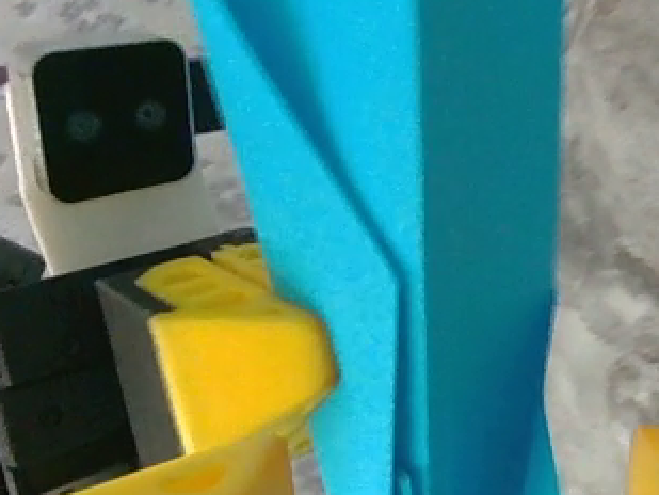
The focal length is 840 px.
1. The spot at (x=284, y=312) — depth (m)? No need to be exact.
0.18
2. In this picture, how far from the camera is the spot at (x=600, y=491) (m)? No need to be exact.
0.40
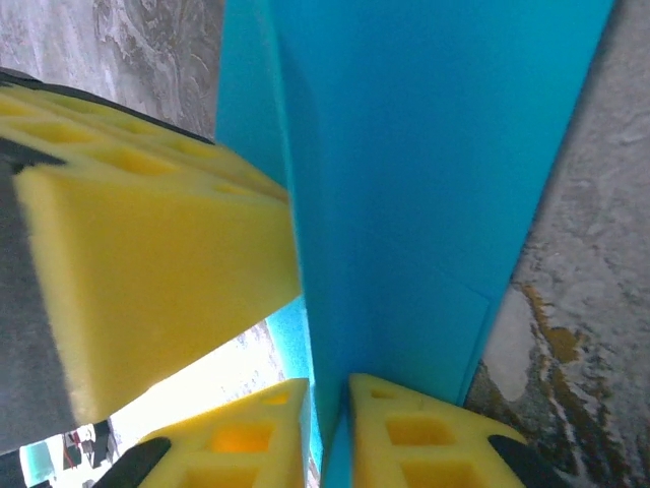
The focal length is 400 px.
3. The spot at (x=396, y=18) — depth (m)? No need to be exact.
0.07
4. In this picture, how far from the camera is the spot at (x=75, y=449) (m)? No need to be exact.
0.36
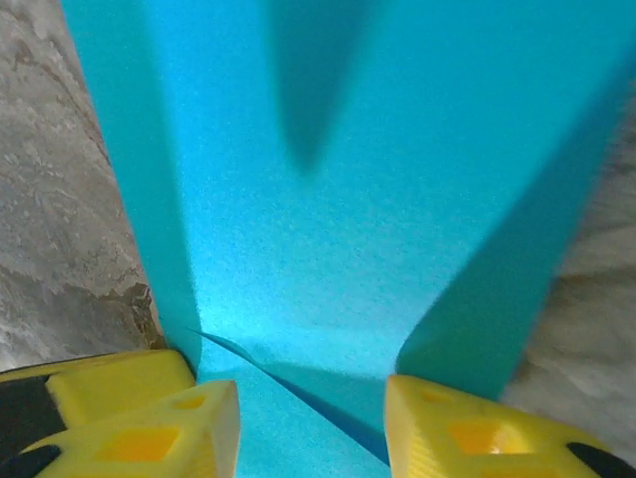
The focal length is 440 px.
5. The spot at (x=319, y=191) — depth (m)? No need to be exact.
0.09
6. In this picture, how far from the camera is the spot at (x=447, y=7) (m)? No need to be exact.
0.06
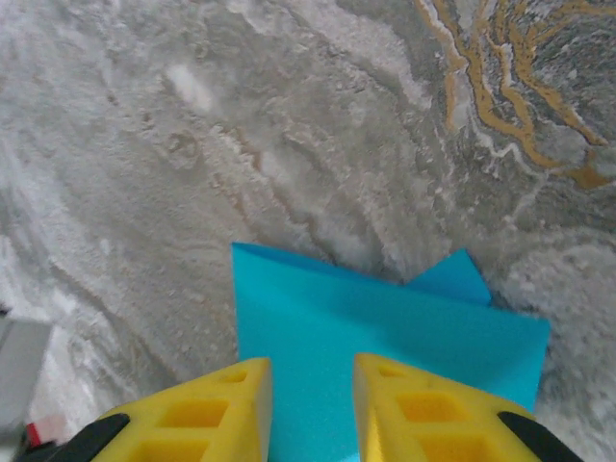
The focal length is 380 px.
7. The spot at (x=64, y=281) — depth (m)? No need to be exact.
0.26
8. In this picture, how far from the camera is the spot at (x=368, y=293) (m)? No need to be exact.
0.11
